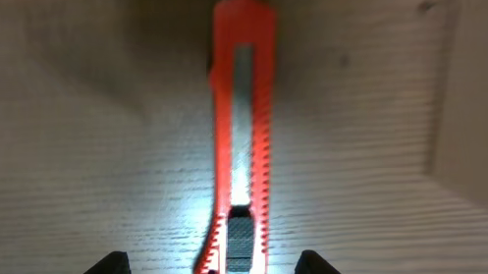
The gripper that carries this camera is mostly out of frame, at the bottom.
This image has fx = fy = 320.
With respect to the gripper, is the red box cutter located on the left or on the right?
Right.
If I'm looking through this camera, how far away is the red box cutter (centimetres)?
15.6 cm.
